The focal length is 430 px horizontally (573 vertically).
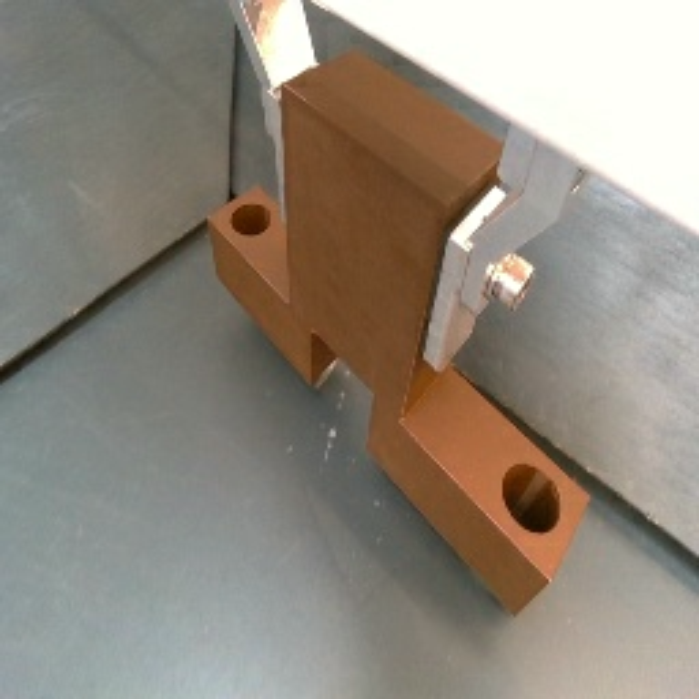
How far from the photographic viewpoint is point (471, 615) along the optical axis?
0.525 ft

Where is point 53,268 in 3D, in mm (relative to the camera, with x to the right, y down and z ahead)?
(-151, -33, 221)

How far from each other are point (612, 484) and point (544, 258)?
0.256 ft

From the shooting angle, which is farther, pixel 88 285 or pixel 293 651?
pixel 88 285

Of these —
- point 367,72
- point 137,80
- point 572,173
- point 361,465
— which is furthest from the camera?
point 137,80

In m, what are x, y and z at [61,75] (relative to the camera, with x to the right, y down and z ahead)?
(-0.150, -0.112, 0.227)

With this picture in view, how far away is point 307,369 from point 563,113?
0.497 ft

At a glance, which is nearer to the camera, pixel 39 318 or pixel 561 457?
pixel 561 457

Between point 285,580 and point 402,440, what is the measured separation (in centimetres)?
6.1

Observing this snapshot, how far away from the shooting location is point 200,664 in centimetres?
15.0

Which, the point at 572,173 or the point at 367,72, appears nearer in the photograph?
the point at 572,173

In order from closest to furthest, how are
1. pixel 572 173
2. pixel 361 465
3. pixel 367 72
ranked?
1. pixel 572 173
2. pixel 367 72
3. pixel 361 465

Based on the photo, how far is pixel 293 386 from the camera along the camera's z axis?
0.215m

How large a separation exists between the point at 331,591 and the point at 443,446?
6.0cm

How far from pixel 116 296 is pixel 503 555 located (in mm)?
225

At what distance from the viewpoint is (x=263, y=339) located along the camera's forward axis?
0.231m

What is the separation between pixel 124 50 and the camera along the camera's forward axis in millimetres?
245

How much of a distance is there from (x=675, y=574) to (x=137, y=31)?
1.110ft

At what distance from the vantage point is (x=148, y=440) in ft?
0.646

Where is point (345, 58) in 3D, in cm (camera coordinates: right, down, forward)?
(0.1, -7.4, 14.3)

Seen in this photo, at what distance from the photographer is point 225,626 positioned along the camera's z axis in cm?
15.7

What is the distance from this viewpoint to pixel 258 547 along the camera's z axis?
172 mm

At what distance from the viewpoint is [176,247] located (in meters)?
0.269
